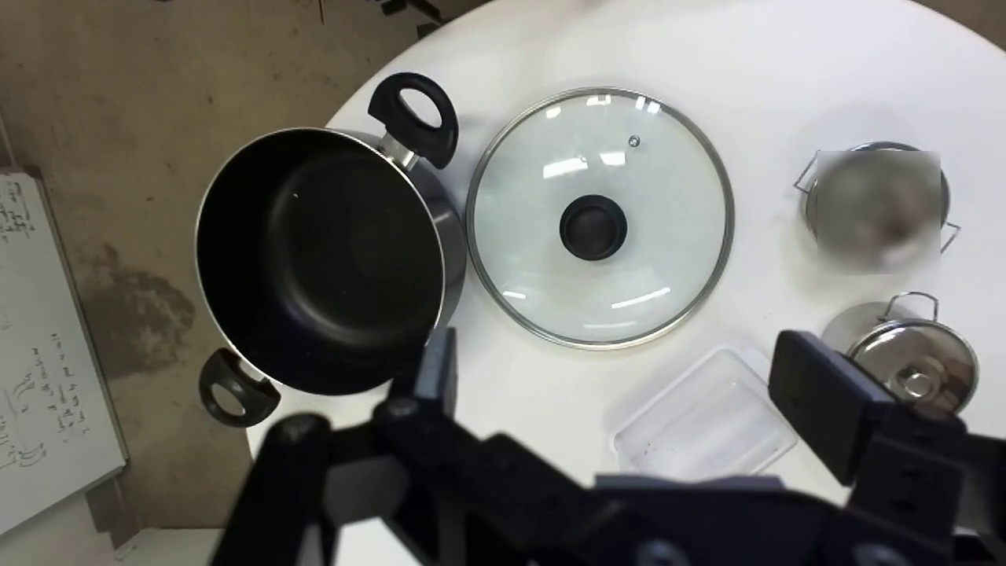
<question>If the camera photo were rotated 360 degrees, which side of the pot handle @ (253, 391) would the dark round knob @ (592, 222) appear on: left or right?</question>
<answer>right</answer>
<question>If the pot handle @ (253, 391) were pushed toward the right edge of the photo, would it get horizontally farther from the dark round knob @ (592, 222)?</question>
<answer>no</answer>
